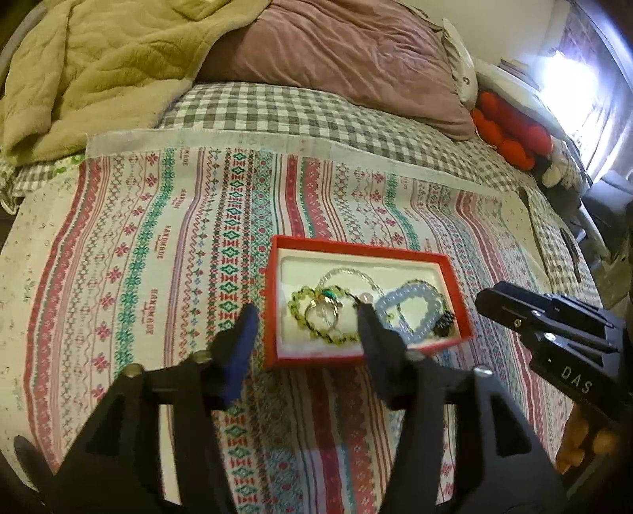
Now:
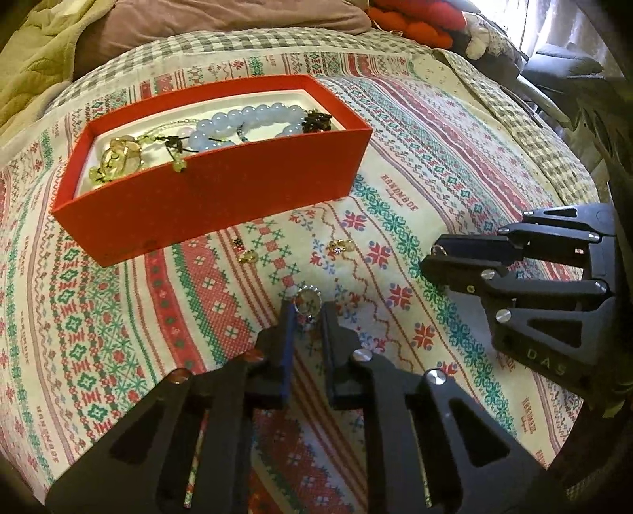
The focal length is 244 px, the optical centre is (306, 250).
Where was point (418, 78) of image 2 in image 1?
[502, 221]
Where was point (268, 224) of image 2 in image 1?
hidden
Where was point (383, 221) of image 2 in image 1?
hidden
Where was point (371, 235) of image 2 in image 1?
hidden
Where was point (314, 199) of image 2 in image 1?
hidden
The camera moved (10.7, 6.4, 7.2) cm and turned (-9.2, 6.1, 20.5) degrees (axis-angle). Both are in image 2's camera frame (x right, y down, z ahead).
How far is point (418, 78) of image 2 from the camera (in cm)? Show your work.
Match in image 1: (502, 221)
Lens distortion: too large to triangulate
Depth by eye: about 34.8 cm
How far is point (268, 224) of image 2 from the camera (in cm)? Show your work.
Match in image 1: hidden, so can't triangulate
Depth by eye: about 14.3 cm
